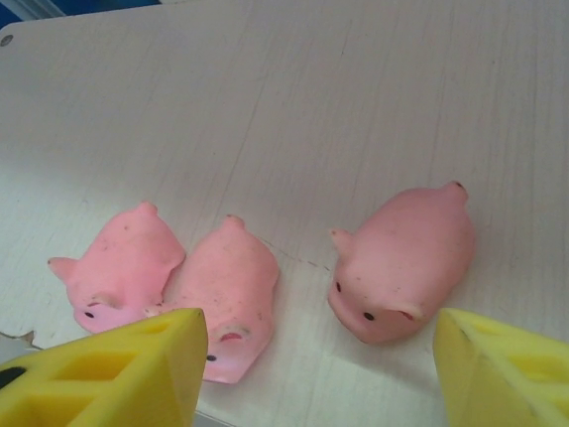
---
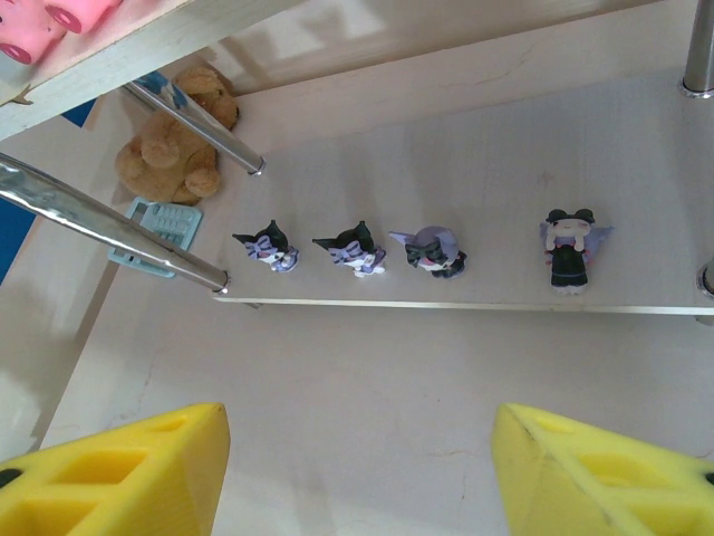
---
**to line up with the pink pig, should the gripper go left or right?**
Left.

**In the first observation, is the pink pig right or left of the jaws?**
Right.

